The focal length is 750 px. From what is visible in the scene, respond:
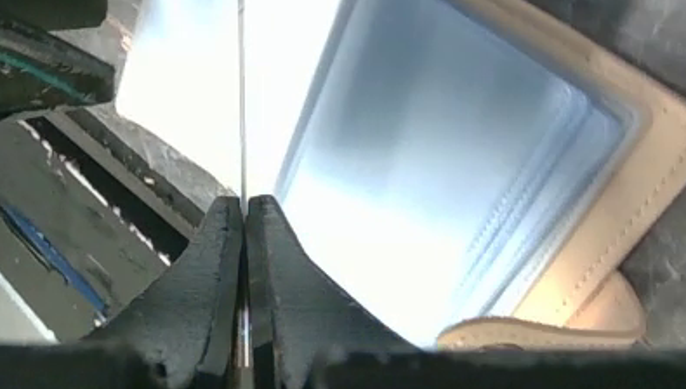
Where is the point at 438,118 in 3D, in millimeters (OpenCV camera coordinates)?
(23, -19, 188)

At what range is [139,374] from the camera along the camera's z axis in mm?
39

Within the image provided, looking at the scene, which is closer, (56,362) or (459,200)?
(56,362)

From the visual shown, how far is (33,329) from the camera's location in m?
0.406

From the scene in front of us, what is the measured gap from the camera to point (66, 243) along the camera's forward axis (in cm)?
34.8

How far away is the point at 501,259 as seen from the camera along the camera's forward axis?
0.617ft

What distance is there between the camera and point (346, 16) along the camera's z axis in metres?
0.194

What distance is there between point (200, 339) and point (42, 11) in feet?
0.549

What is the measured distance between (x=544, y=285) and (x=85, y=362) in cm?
16.0

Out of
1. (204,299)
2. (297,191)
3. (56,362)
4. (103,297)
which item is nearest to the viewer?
(56,362)

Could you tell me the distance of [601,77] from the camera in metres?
0.158

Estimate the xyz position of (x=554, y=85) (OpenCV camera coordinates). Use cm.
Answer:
(4.5, -2.3, 16.5)

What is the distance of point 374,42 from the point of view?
191mm

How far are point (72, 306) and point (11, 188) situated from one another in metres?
0.068

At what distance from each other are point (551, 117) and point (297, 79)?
75 mm

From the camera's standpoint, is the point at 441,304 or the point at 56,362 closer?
the point at 56,362

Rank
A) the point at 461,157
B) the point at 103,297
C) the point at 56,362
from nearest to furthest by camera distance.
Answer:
1. the point at 56,362
2. the point at 461,157
3. the point at 103,297

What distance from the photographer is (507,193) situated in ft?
0.597

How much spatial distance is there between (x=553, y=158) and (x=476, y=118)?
20 mm

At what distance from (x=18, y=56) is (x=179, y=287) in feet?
0.382

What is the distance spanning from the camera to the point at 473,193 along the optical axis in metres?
0.188

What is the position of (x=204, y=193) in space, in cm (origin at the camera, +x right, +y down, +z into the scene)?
(-5.0, 0.0, 26.5)

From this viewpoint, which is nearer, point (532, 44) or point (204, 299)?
point (204, 299)
